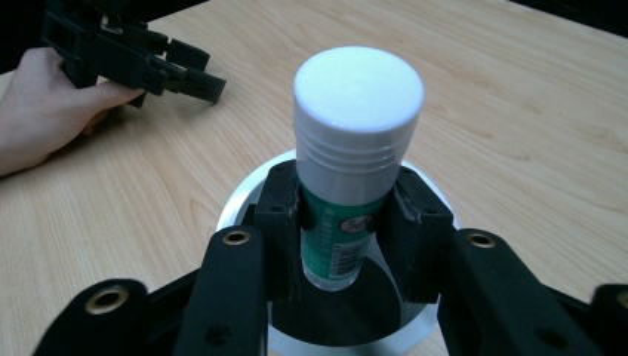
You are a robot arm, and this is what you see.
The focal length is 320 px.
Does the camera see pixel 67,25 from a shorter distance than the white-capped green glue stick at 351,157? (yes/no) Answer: no
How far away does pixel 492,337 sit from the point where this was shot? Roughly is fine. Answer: 51 mm
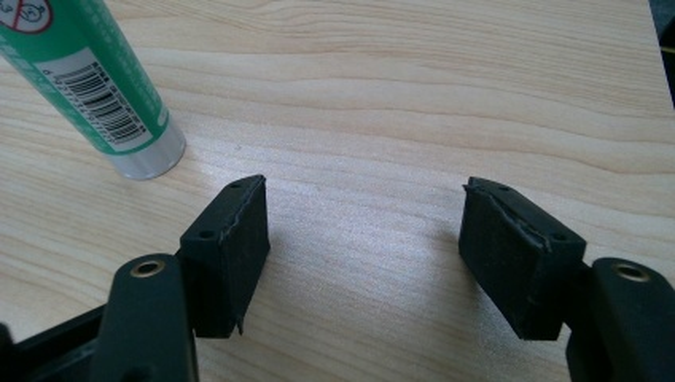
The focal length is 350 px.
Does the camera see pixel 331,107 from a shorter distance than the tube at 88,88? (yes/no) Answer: no
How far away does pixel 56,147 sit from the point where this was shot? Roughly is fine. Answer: 124 mm
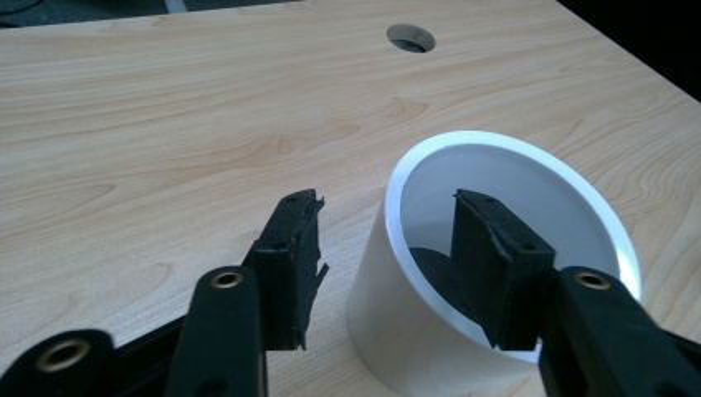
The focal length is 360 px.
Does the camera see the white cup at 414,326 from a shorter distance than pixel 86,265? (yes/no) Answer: yes
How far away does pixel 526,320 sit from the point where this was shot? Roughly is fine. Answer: 75 mm
